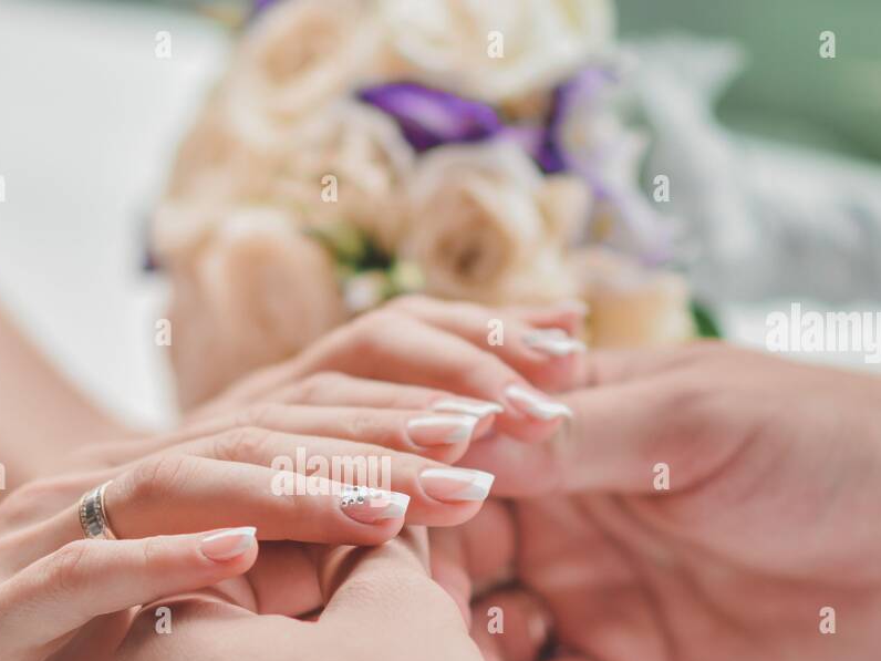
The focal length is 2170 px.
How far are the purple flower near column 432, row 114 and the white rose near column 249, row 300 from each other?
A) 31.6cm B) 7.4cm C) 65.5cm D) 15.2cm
B)
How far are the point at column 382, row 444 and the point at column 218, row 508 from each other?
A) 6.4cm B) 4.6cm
B)
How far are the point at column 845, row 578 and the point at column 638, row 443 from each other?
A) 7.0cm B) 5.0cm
A)
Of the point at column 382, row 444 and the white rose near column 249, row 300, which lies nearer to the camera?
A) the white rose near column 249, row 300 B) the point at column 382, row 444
B)
